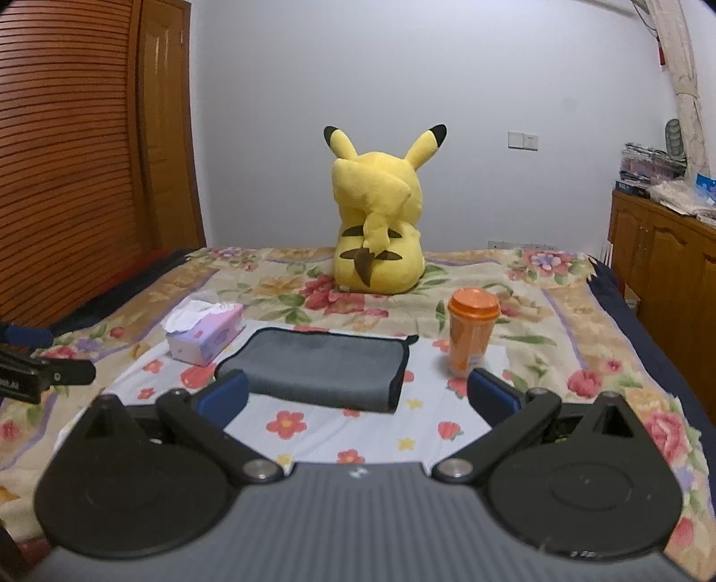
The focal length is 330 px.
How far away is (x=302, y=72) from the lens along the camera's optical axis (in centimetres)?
153.1

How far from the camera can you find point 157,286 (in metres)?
0.858

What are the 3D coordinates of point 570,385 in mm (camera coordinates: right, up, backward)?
(373, -164, -484)

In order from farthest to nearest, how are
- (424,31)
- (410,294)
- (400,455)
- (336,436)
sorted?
(424,31)
(410,294)
(336,436)
(400,455)

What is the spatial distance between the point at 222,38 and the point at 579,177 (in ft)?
7.496

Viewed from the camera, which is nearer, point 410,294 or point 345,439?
point 345,439

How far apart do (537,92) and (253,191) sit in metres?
1.742

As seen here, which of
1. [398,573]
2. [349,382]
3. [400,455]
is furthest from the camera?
[349,382]

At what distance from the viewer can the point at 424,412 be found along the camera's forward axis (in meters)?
0.450

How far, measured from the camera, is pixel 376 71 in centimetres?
147.0

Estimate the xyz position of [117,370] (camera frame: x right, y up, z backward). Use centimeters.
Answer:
(-49.9, -15.9, -53.6)

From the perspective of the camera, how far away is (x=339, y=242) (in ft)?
2.840

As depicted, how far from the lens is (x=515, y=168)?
1.539 meters

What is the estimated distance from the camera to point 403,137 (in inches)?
63.15

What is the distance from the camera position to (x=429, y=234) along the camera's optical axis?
5.890ft

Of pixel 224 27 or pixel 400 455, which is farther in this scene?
pixel 224 27

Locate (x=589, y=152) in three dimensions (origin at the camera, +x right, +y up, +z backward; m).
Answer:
(1.262, 0.771, -1.382)

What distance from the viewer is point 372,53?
4.676 ft

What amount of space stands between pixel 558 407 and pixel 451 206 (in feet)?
5.766

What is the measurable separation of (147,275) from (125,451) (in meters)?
1.057

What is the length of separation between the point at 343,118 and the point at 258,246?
37.24 inches

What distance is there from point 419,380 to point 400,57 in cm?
164.7

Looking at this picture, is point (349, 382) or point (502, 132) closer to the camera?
point (349, 382)
